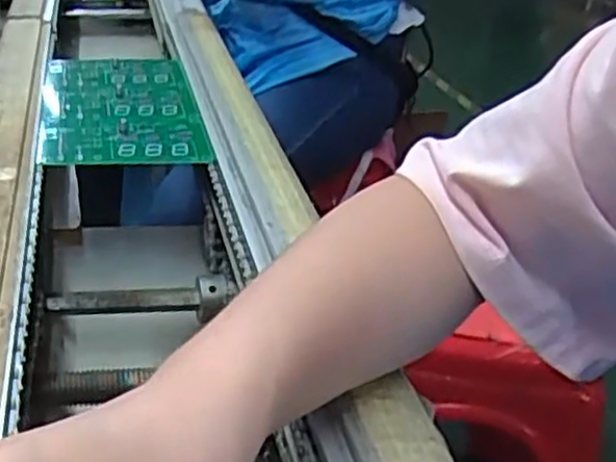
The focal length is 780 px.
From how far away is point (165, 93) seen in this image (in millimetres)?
641

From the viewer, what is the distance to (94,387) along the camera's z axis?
438mm

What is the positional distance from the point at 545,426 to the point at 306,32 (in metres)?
0.609

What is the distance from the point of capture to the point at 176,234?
656 millimetres

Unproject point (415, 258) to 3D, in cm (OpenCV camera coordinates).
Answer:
(4.3, 1.1, 34.5)

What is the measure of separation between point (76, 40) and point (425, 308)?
846 millimetres

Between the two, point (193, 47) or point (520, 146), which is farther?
point (193, 47)

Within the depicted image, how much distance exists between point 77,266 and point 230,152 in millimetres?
162

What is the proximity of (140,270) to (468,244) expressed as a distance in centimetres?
32.4

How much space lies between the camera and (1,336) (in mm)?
346

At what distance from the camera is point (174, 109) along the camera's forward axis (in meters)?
0.614

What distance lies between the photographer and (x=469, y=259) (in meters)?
0.357

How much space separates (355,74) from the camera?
1.185 metres

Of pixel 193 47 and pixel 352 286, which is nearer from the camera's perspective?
pixel 352 286

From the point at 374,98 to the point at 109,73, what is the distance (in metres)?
0.631

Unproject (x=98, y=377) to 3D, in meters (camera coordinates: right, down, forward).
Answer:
(-0.121, 0.085, 0.439)

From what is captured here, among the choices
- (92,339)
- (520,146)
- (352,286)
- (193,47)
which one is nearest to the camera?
(352,286)

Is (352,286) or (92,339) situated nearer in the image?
(352,286)

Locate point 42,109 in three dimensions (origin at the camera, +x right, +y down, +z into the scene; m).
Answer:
(-0.204, -0.094, 0.577)

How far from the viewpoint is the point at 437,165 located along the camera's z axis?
1.215 ft

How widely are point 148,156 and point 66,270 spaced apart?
122 millimetres

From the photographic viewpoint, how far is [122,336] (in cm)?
52.2

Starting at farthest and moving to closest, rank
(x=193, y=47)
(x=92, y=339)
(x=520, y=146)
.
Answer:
(x=193, y=47) → (x=92, y=339) → (x=520, y=146)
